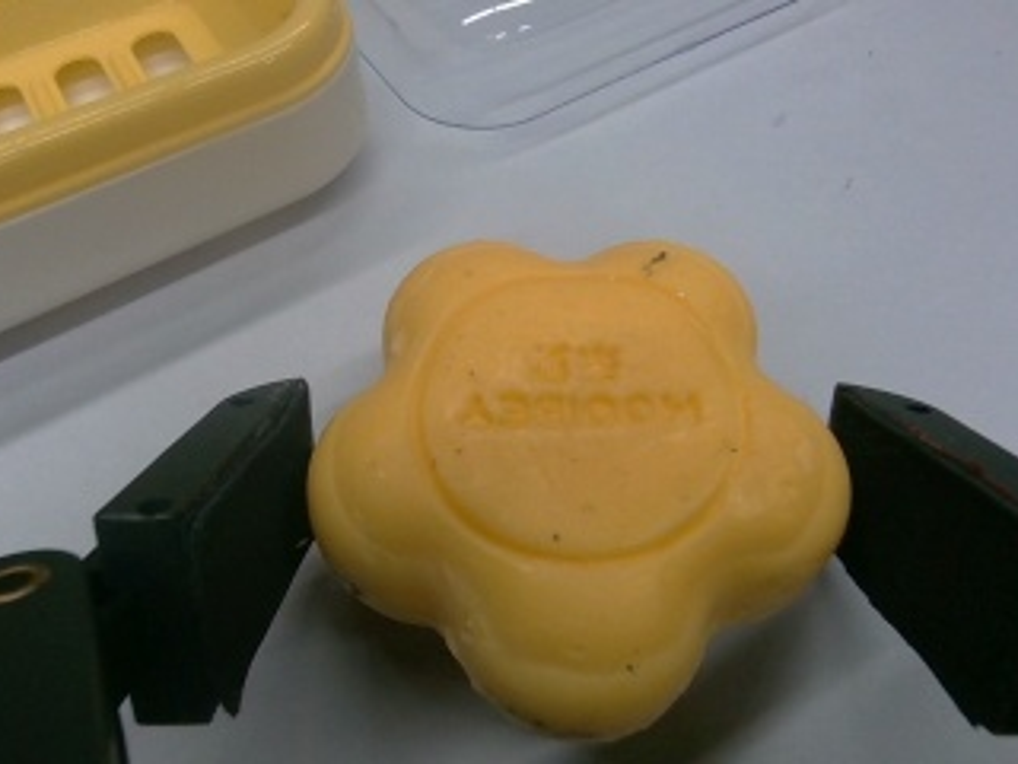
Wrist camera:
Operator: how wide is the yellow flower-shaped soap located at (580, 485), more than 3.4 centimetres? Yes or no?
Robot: yes
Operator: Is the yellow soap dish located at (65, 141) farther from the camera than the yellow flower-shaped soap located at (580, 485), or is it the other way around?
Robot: the yellow soap dish
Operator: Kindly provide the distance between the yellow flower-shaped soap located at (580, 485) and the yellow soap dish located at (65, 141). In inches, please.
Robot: 3.6 inches
